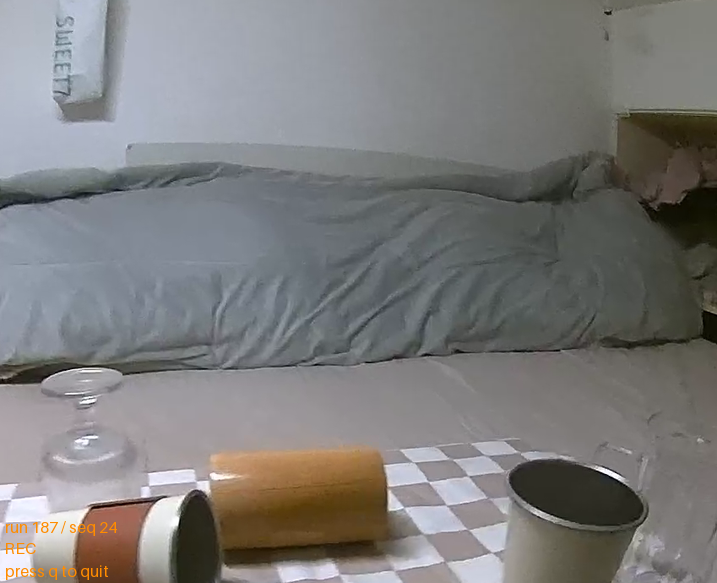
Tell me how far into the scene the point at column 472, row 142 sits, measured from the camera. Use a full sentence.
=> The picture puts the point at column 472, row 142 at a depth of 1.67 metres.
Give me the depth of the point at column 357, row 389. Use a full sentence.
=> The estimated depth of the point at column 357, row 389 from the camera is 1.01 metres.
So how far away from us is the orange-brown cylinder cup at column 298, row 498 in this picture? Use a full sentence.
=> The estimated depth of the orange-brown cylinder cup at column 298, row 498 from the camera is 0.40 metres.
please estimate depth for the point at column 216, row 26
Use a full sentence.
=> The estimated depth of the point at column 216, row 26 from the camera is 1.39 metres.
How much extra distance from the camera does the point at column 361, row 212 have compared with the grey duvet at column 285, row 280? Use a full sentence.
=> Subtracting the depth of the grey duvet at column 285, row 280 from that of the point at column 361, row 212 gives 0.22 metres.
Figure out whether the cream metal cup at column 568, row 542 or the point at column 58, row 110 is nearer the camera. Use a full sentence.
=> Comparing how far the point at column 58, row 110 and the cream metal cup at column 568, row 542 are from the camera, the nearer is the cream metal cup at column 568, row 542.
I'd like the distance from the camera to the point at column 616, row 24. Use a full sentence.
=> The estimated depth of the point at column 616, row 24 from the camera is 1.75 metres.
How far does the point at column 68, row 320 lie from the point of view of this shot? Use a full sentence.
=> Measured from the camera, the point at column 68, row 320 is 0.97 metres away.
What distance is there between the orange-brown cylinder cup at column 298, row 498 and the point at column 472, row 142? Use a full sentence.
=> The straight-line distance between the orange-brown cylinder cup at column 298, row 498 and the point at column 472, row 142 is 1.42 metres.
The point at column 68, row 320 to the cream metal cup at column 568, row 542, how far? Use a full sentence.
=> The 3D distance between the point at column 68, row 320 and the cream metal cup at column 568, row 542 comes to 0.90 metres.
